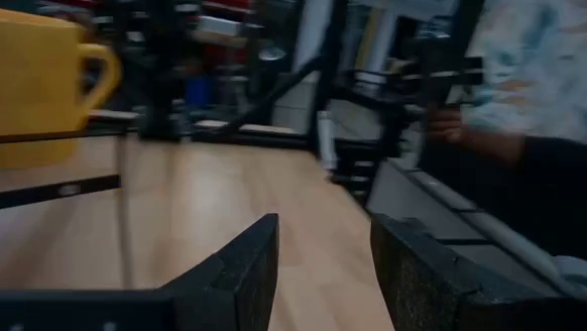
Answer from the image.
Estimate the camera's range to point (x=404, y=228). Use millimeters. roughly 90 millimeters
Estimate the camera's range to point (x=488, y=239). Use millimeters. roughly 2365 millimeters
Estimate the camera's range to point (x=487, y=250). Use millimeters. roughly 2212 millimeters
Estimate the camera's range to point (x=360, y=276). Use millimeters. roughly 415 millimeters
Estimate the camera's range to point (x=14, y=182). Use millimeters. roughly 209 millimeters
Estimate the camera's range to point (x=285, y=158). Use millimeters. roughly 762 millimeters
